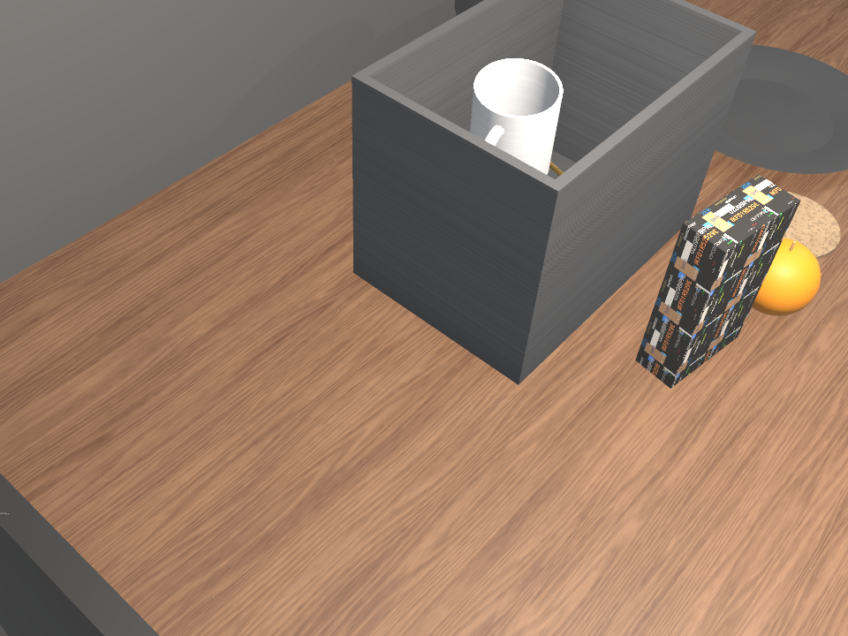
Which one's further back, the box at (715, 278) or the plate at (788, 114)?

plate

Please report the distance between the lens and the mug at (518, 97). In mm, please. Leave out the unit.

806

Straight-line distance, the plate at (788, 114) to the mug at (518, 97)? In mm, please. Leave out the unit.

459

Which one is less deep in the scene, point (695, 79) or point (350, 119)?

point (695, 79)

